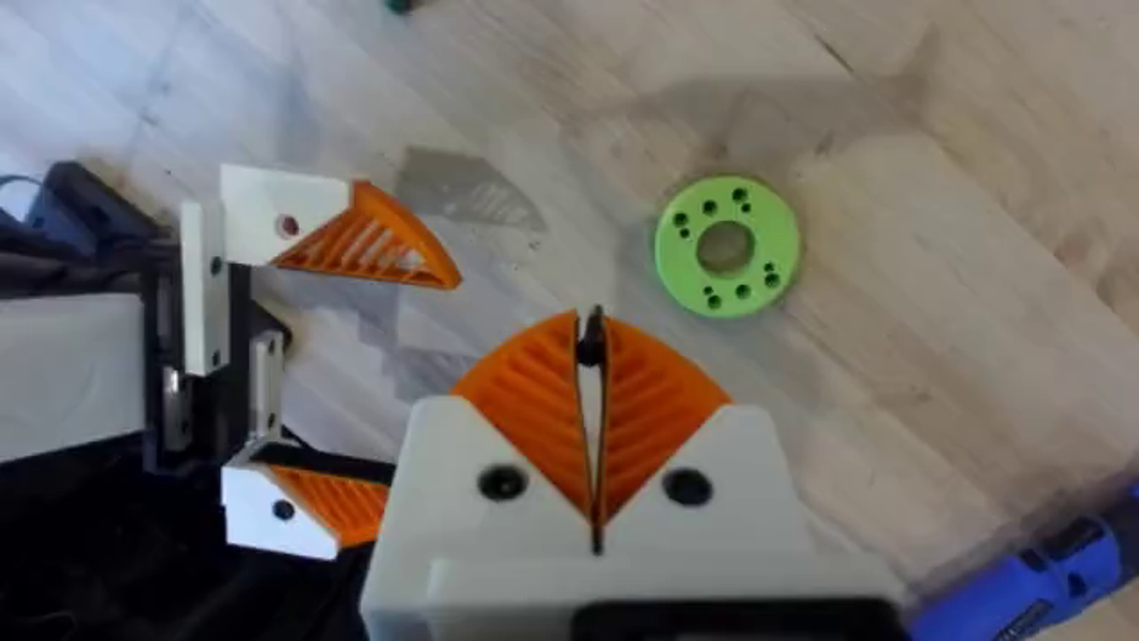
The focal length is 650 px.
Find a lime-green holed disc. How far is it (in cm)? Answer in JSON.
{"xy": [725, 228], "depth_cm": 41.8}
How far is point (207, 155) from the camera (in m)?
0.45
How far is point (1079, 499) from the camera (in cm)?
44.9
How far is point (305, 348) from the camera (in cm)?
48.4
